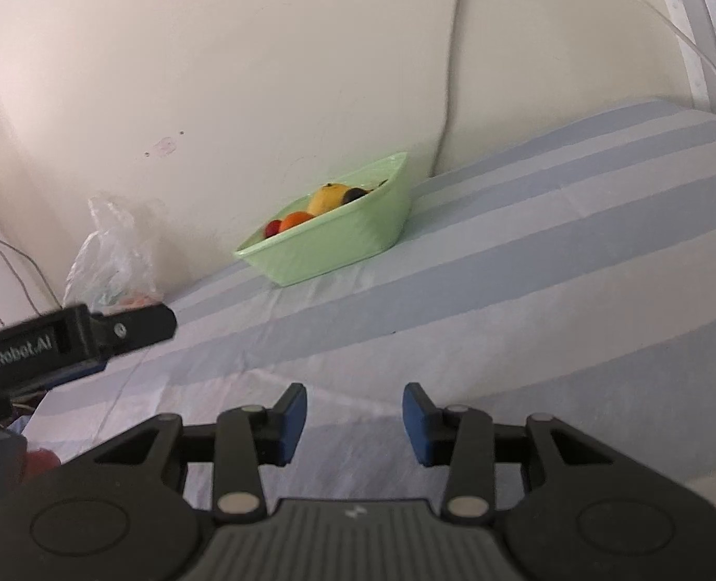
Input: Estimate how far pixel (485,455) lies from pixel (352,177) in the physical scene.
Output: 15.9 inches
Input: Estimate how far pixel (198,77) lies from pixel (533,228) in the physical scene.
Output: 17.8 inches
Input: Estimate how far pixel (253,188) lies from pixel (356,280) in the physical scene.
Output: 11.5 inches
